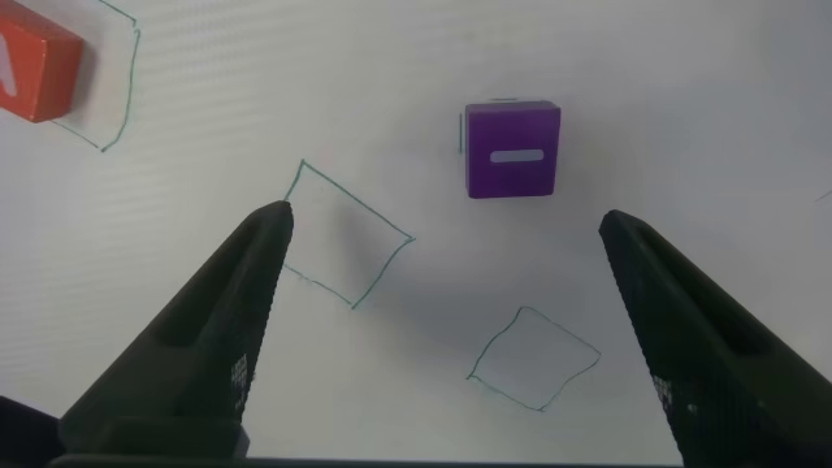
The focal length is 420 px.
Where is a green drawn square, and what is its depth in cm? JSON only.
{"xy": [304, 169], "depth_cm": 15.9}
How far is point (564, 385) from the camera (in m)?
0.207
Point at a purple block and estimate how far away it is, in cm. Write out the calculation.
Position in the image: (512, 129)
Endpoints: (465, 151), (556, 147)
Span in the image = √((556 - 465)² + (151 - 147)²) = 91 px
True span ≈ 3.0 cm
Depth = focal length · true span / span in the image = 420 · 3.0 / 91 = 13.8 cm
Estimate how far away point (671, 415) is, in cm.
9.2
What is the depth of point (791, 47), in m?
0.138
